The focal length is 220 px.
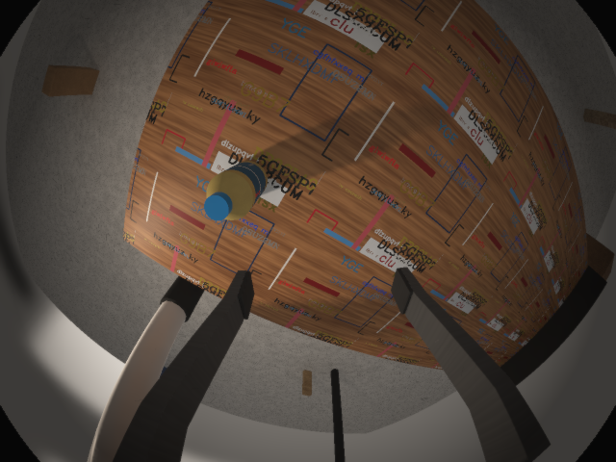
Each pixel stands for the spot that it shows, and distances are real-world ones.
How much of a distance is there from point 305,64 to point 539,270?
899mm

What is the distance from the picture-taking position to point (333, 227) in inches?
15.07

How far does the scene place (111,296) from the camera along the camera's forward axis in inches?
66.17

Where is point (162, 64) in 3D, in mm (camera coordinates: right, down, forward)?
(-863, -988, 828)

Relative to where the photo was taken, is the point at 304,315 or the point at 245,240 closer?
the point at 245,240

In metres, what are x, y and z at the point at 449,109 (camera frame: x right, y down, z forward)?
(0.241, -0.208, 0.282)

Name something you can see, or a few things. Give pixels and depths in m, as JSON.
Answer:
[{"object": "bottle", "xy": [235, 191], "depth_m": 0.240}]

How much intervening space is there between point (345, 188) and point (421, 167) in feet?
0.457

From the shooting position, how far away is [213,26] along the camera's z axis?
22.6cm

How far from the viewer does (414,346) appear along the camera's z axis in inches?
21.65

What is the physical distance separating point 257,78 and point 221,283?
402 millimetres

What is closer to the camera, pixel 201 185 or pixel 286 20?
pixel 286 20

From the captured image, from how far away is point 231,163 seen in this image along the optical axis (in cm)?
33.4

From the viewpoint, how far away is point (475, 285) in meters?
0.449

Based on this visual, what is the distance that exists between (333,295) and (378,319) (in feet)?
0.480

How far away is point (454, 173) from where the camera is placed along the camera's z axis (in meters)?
0.332

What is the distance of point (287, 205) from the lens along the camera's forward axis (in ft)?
1.201

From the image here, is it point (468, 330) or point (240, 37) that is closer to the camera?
point (240, 37)
